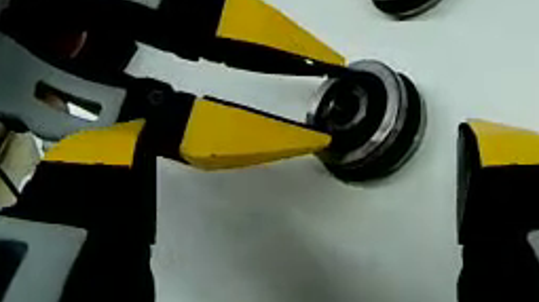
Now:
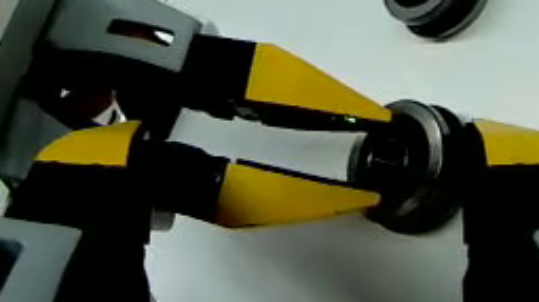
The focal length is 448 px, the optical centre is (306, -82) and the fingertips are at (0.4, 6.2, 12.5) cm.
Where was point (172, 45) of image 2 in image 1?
out of view
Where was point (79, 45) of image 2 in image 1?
out of view
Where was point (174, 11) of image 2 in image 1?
out of view
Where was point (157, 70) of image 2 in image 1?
[135, 7]
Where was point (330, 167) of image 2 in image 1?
[287, 108]
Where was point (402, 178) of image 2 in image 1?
[356, 129]
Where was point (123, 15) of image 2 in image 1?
out of view
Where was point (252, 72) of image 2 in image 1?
[223, 14]
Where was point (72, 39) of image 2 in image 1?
out of view
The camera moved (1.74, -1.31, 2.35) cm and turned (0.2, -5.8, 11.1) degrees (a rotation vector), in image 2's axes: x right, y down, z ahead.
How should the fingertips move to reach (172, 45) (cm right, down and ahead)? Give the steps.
In image 1: out of view, so can't triangulate
Depth by eye ≈ 14.0 cm
Right of the camera ≈ -4.5 cm
Down from the camera ≈ 4.2 cm
Offset = (right, down, depth) - fingertips = (-4.5, 4.2, 14.0) - (0.4, 6.2, 12.5) = (-4.9, -2.0, 1.5) cm
Between the fingers? no
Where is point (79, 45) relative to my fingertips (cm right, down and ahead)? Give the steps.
In image 1: out of view, so can't triangulate
Depth by eye ≈ 13.4 cm
Right of the camera ≈ -7.7 cm
Down from the camera ≈ 4.3 cm
Offset = (right, down, depth) - fingertips = (-7.7, 4.3, 13.4) - (0.4, 6.2, 12.5) = (-8.1, -1.9, 0.9) cm
Between the fingers? no
